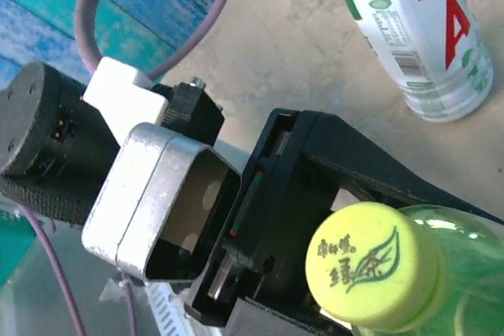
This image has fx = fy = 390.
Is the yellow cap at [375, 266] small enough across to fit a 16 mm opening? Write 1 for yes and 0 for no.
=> 0
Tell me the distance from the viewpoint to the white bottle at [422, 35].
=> 23.0 cm
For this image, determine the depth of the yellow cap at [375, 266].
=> 8.6 cm
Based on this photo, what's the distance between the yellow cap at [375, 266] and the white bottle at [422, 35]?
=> 20.0 cm
